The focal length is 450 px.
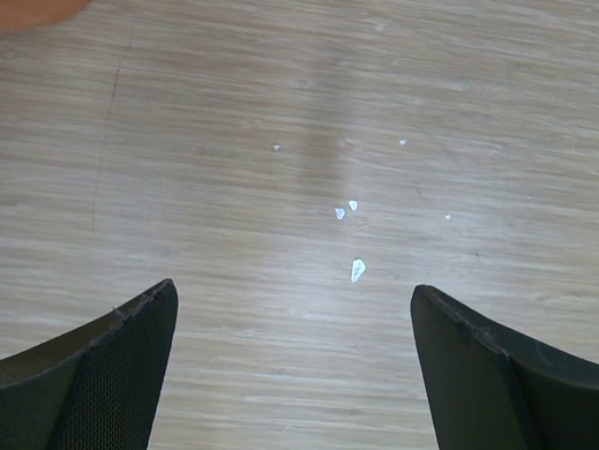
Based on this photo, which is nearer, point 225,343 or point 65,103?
point 65,103

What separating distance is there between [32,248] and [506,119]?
31.8 centimetres

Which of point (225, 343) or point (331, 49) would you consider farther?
point (225, 343)

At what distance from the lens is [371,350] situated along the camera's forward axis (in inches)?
12.57

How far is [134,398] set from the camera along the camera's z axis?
109 millimetres

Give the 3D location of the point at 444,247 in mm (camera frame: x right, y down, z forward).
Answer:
(99, 16, 307)

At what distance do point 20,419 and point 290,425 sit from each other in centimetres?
29.1

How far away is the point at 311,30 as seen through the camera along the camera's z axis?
27.7cm

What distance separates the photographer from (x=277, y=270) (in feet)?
1.000

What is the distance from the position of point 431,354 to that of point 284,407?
0.742 ft

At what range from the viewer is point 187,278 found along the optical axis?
11.91 inches

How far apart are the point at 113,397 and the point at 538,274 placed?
30.2 cm

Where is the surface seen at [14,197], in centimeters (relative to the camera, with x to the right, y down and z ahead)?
(-17.9, -1.7, 28.7)

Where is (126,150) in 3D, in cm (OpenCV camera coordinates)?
(-10.8, -4.6, 28.5)

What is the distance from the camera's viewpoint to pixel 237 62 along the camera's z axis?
0.278 m

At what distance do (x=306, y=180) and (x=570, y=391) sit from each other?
240 millimetres

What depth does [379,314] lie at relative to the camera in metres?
0.314

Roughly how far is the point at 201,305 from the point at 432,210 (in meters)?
0.168

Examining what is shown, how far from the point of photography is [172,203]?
293 millimetres

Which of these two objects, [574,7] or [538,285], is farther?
[538,285]

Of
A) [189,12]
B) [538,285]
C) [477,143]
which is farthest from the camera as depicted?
[538,285]

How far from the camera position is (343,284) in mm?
309

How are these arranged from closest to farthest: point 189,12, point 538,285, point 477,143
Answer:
point 189,12 < point 477,143 < point 538,285
